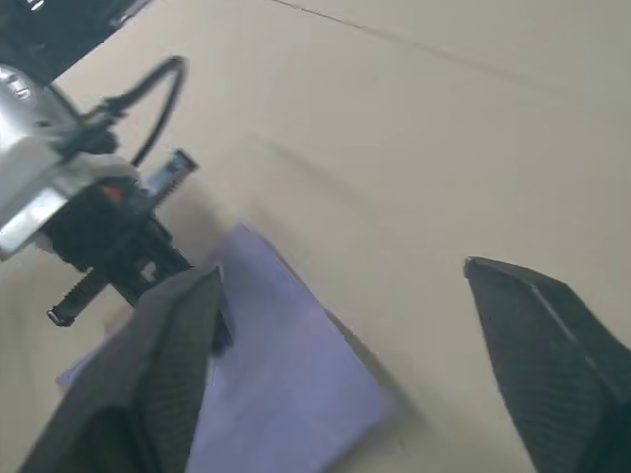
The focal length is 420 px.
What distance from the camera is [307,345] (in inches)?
7.65

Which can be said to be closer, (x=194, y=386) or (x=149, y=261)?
(x=194, y=386)

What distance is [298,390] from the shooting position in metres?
0.18

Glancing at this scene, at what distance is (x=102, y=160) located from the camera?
19.9 cm

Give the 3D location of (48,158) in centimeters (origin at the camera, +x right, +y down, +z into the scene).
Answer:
(-10.9, -3.2, 16.7)

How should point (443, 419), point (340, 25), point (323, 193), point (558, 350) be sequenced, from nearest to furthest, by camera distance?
point (558, 350) < point (443, 419) < point (323, 193) < point (340, 25)

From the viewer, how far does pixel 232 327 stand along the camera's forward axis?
8.60 inches

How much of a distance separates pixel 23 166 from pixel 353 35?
0.26 meters

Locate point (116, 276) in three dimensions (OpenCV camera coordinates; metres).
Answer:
(-0.099, 0.020, 0.206)

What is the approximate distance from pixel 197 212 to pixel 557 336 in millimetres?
246

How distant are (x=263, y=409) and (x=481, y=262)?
4.96 inches

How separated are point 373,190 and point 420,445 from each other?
12.6cm

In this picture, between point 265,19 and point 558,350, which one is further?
point 265,19

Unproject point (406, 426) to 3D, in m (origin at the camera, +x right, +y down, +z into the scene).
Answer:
(0.034, 0.071, 0.159)

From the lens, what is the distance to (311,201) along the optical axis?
24.5cm

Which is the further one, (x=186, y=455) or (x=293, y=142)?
(x=293, y=142)

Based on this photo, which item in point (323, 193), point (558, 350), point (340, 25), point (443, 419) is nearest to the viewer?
point (558, 350)

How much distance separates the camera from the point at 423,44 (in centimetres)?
28.7

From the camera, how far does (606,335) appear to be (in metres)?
0.07

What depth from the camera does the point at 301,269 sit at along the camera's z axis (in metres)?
0.22

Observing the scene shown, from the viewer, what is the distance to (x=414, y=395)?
16.4 centimetres

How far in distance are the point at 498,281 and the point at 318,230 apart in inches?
5.86

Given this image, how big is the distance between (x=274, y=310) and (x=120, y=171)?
0.345 ft
